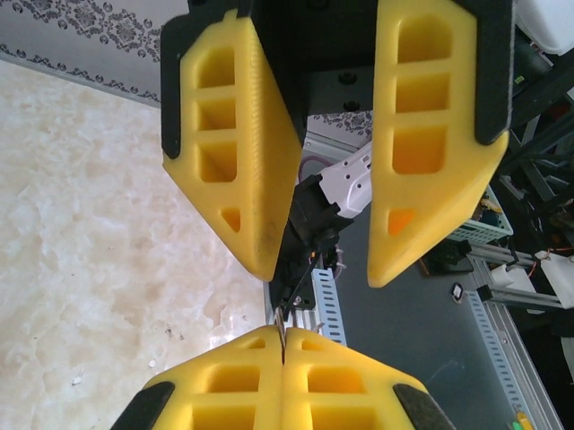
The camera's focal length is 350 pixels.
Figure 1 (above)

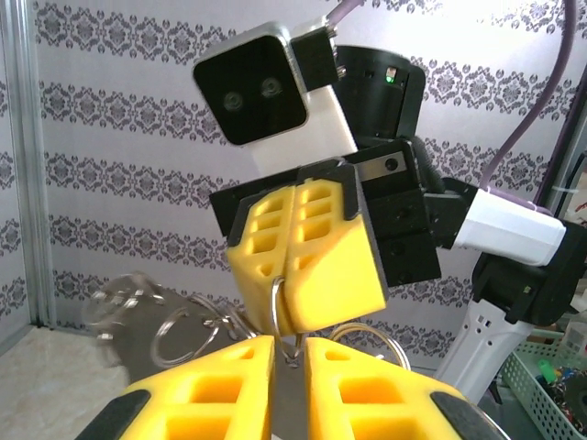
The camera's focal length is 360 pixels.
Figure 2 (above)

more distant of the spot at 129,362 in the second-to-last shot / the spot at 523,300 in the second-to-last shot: The spot at 523,300 in the second-to-last shot.
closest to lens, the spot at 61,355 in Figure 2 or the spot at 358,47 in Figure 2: The spot at 358,47 in Figure 2.
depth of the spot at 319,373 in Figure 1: 7.2 cm.
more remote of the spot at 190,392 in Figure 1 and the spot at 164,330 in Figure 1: The spot at 164,330 in Figure 1.
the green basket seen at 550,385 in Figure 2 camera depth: 71.2 cm.
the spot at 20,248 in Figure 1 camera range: 39.2 cm.
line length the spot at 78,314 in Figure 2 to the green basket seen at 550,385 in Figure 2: 103.2 cm.
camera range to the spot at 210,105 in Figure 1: 9.1 cm.
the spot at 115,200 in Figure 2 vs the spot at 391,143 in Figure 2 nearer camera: The spot at 391,143 in Figure 2.
